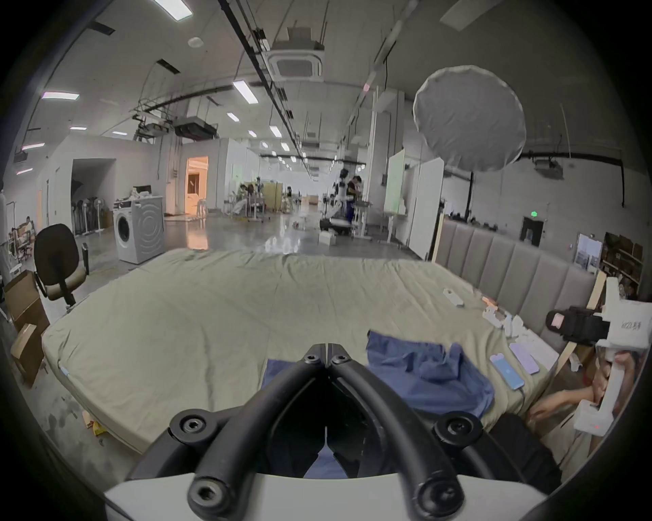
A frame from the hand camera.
Q: For my depth test, please say which of the spot at [398, 289] and the spot at [419, 210] is the farther object. Answer in a sentence.
A: As for the spot at [398, 289] and the spot at [419, 210], the farther away is the spot at [419, 210].
Q: For my depth test, please say which of the spot at [455, 147] and the spot at [173, 333] is the farther object. Answer in a sentence.
A: As for the spot at [455, 147] and the spot at [173, 333], the farther away is the spot at [455, 147].
Q: For my depth test, please say which of the spot at [175, 228] and the spot at [416, 198] is the farther object. Answer in a sentence.
A: As for the spot at [175, 228] and the spot at [416, 198], the farther away is the spot at [175, 228].
Q: Estimate depth: the spot at [285, 203]. Answer in a sentence.
A: Along the camera's viewing axis, the spot at [285, 203] is 7.10 meters out.
Q: What's the 3D distance the spot at [419, 210] to the spot at [416, 198]? Answer in a sentence.
A: From the spot at [419, 210] to the spot at [416, 198] it is 0.35 meters.
